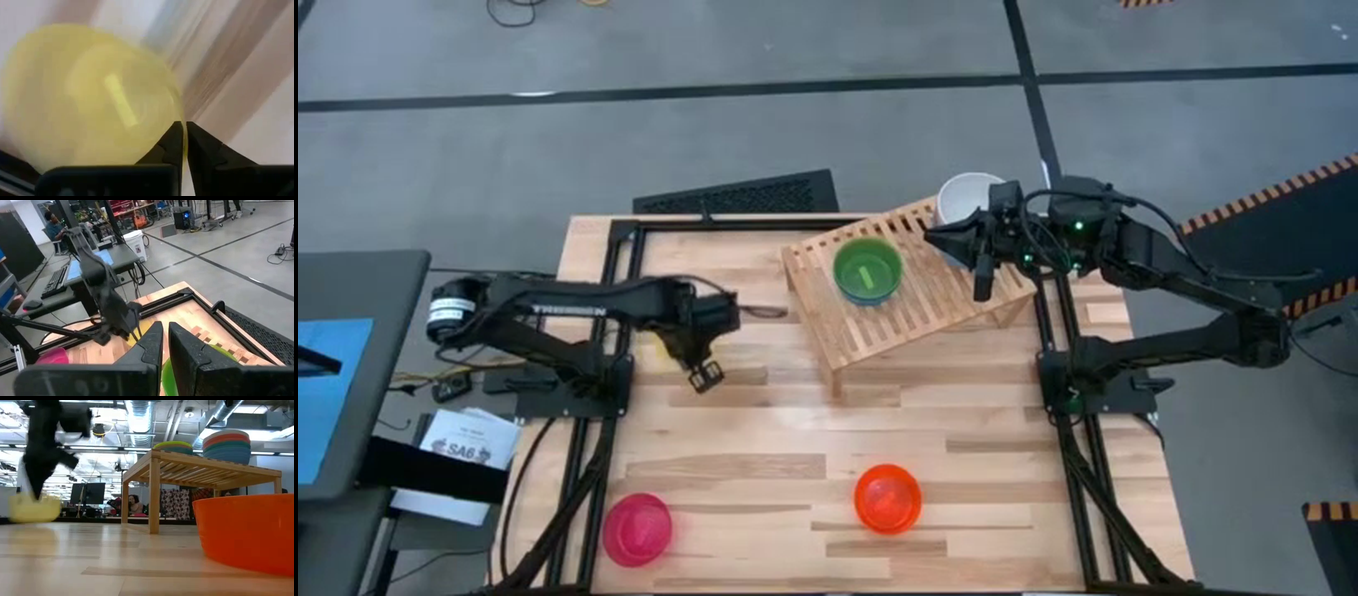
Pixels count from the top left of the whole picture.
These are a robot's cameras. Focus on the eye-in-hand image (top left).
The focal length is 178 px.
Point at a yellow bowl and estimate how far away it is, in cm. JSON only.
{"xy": [89, 97], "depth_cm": 16.7}
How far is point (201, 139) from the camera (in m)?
0.08
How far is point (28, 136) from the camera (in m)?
0.18
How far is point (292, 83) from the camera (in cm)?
18.1
